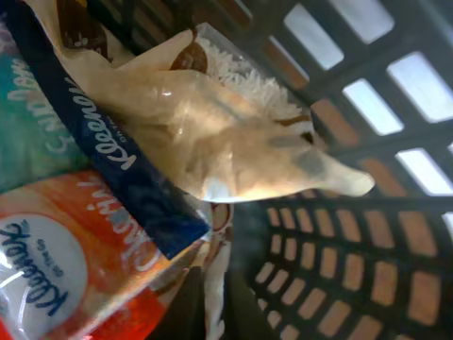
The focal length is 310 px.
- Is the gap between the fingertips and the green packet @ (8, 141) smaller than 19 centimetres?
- Yes
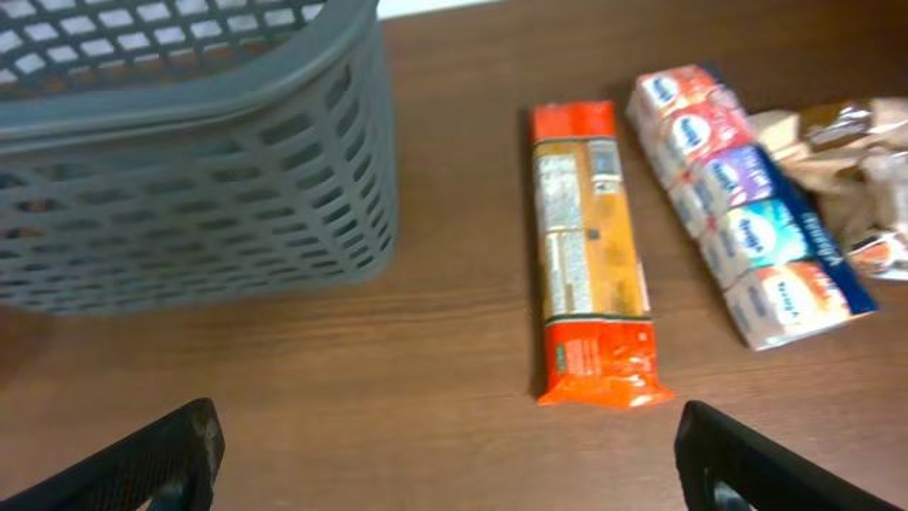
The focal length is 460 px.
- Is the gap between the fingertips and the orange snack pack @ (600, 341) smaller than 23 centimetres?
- No
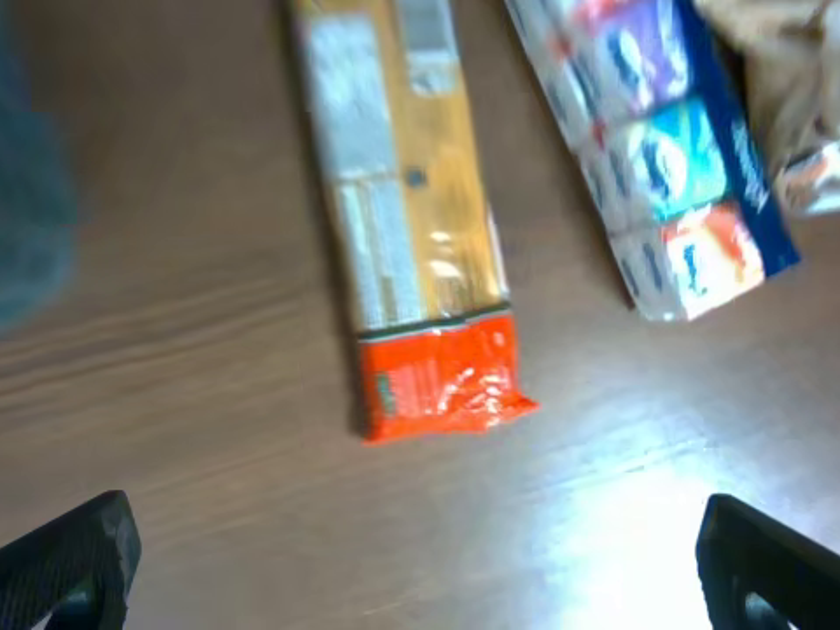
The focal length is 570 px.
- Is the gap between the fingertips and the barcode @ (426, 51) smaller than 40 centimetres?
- Yes
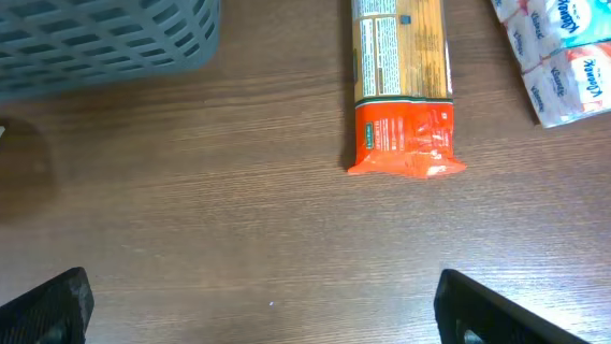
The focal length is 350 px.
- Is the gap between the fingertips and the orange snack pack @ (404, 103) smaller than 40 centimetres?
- Yes
